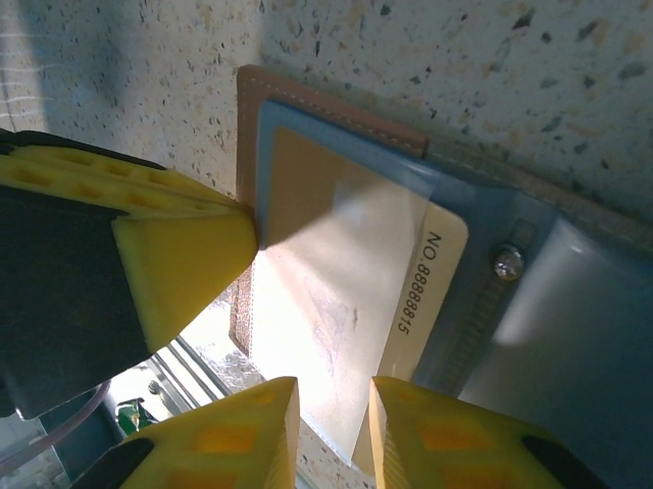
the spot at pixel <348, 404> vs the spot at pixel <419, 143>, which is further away Farther: the spot at pixel <348, 404>
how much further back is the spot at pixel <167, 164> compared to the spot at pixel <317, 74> Roughly 0.069 meters.
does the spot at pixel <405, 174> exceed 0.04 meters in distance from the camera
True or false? true
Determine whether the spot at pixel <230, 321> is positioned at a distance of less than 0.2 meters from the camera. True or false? true
